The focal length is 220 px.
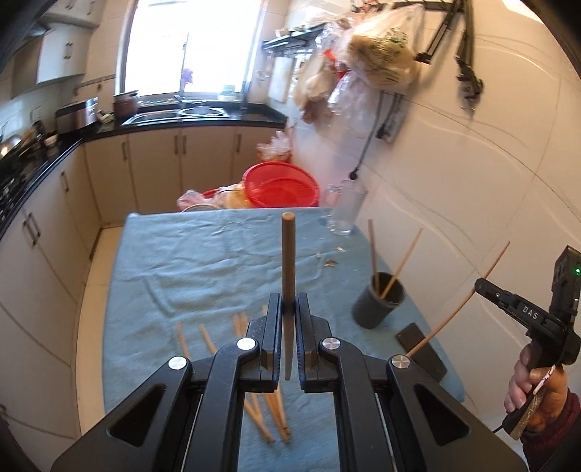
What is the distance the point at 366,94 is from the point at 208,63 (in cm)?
152.3

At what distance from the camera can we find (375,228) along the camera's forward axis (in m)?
0.787

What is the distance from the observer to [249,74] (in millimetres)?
1447

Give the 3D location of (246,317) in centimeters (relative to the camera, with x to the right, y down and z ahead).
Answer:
(-8.0, 14.1, 39.8)

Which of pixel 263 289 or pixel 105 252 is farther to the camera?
pixel 105 252

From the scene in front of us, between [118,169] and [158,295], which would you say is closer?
[158,295]

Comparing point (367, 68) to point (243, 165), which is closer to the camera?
point (367, 68)

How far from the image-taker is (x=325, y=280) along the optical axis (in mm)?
514

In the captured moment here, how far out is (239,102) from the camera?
62.80 inches

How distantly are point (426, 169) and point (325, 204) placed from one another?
0.580 metres

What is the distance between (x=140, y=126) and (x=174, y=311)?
129.8 cm

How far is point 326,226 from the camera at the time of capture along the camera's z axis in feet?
2.226

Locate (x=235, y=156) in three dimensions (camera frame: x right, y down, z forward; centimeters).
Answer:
(-37.0, -59.1, 143.5)

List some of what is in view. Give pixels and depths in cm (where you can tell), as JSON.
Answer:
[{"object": "wooden chopstick", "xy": [288, 261], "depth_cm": 10.5}, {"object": "table", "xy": [203, 269], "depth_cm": 45.9}, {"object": "dark grey cup", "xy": [378, 303], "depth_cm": 38.0}, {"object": "red basin", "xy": [280, 185], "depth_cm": 108.0}, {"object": "glass pitcher", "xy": [345, 209]}]

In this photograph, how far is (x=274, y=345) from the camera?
2.94 inches

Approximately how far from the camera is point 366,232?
837 mm

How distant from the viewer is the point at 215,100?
1.555 meters

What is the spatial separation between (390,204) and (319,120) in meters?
0.618
